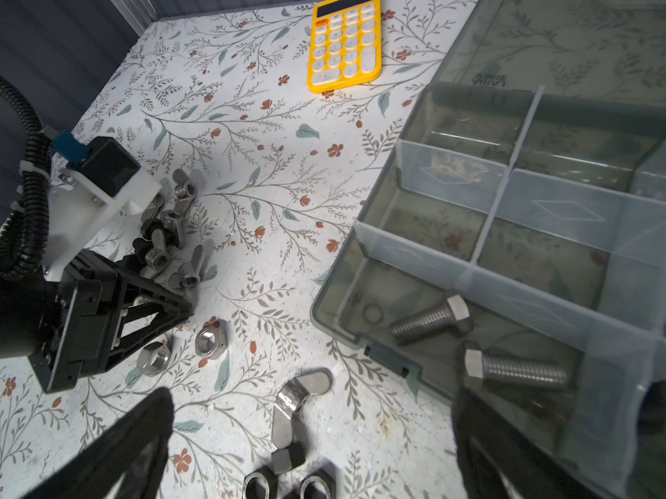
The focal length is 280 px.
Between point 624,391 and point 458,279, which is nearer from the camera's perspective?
point 624,391

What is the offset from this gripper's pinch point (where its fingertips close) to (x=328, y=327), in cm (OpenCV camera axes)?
(0.4, -0.3, 8.0)

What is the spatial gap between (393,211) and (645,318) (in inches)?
6.01

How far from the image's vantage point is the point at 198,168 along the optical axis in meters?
0.33

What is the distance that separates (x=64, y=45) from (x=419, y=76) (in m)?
0.64

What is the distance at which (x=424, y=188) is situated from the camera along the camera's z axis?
0.23 metres

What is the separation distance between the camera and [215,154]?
13.19 inches

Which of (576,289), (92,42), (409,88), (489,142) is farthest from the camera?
(92,42)

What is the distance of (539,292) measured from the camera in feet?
0.48

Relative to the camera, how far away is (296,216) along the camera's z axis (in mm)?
271

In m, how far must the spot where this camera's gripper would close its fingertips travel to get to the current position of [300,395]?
0.11

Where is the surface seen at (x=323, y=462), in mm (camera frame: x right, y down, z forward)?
(-7, 134, 192)

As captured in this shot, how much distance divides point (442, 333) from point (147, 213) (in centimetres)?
33.1

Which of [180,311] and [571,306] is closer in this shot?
[571,306]

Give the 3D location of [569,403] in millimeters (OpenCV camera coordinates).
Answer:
(134, 83, 173)

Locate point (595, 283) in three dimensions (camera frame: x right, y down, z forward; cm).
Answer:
(16.6, 2.0, 19.2)

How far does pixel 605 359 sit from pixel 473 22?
0.29 m

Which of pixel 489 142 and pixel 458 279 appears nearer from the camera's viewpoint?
pixel 458 279

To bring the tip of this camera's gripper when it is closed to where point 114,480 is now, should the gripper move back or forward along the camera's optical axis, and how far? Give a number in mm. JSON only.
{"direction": "back", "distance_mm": 36}

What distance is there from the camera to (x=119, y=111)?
1.430 feet

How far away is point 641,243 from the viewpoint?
16.5 cm

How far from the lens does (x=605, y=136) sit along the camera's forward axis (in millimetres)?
201

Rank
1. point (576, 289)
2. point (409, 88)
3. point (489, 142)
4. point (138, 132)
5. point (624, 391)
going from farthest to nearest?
point (138, 132)
point (409, 88)
point (489, 142)
point (576, 289)
point (624, 391)

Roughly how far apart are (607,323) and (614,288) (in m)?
0.06

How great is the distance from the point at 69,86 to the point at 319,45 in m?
0.52

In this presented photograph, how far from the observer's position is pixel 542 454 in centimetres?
7.3

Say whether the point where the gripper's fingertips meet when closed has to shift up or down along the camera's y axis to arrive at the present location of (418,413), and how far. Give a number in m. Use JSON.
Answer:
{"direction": "down", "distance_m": 0.052}
